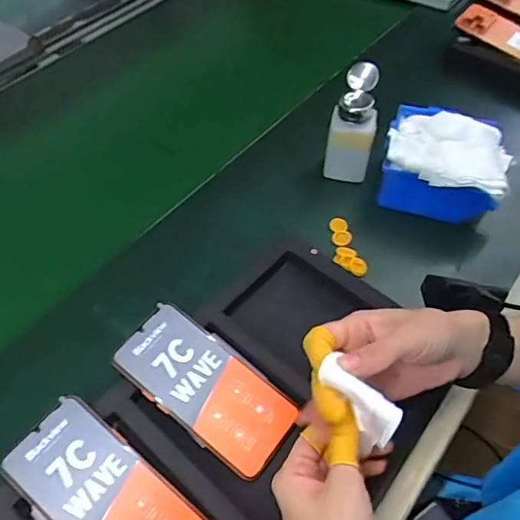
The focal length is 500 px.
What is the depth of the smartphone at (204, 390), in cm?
44.3
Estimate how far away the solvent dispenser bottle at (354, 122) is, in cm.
60.2
